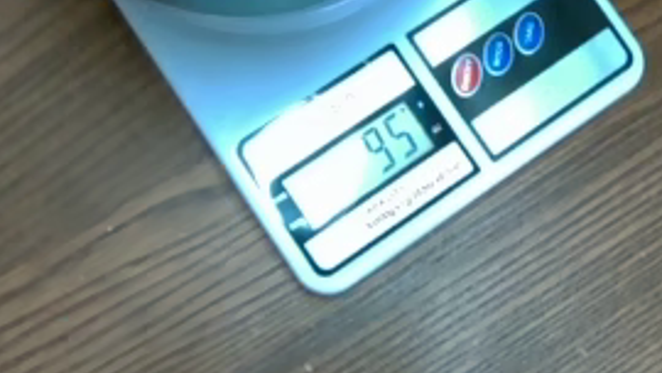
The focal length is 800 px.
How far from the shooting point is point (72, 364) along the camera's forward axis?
28.8cm

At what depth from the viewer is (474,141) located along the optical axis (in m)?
0.282

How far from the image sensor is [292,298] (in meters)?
0.290

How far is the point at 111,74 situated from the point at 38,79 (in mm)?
28

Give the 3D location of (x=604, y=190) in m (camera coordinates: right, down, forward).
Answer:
(0.103, 0.001, 0.294)

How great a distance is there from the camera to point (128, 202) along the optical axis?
0.978 feet

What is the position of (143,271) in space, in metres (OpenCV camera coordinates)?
(-0.067, 0.030, 0.293)

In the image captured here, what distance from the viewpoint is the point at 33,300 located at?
0.960 ft

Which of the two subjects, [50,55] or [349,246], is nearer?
[349,246]

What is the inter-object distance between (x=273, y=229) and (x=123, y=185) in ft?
0.205

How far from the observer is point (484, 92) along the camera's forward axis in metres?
0.284

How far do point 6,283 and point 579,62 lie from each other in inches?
8.73

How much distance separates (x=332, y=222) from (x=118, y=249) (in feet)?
0.260

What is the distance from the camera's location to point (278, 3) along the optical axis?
0.773 feet

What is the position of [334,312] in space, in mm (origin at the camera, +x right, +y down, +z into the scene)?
(2, 45, 289)

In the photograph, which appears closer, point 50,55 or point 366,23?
point 366,23

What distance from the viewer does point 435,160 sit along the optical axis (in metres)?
0.281

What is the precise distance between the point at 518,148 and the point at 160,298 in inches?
5.46

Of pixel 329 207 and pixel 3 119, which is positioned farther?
pixel 3 119

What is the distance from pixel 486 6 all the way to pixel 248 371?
0.512 ft

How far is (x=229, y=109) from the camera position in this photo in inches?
11.07
